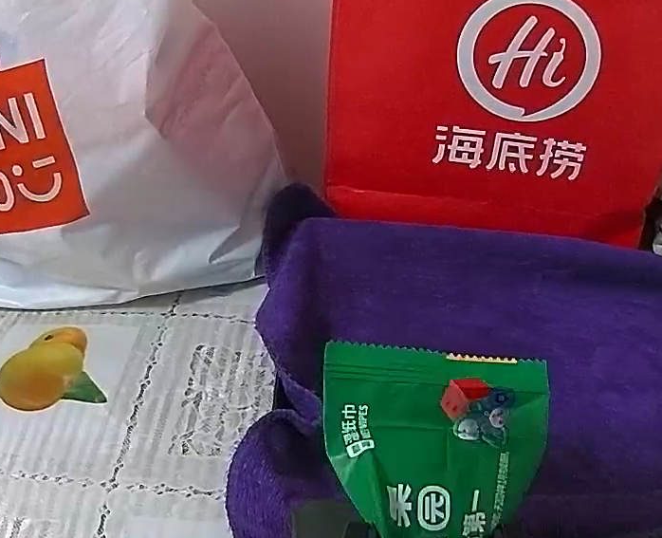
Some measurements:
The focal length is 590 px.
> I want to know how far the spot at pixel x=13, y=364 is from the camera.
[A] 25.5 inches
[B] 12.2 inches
[B]
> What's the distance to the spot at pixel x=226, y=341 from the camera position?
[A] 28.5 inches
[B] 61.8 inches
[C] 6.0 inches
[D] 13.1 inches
[D]
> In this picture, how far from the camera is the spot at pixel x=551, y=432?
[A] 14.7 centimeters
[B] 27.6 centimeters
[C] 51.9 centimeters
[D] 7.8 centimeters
[B]
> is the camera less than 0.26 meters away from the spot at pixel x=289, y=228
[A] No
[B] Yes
[A]
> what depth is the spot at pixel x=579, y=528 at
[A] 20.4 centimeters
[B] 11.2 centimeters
[A]
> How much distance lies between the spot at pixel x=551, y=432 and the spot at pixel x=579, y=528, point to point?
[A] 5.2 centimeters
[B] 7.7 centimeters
[B]
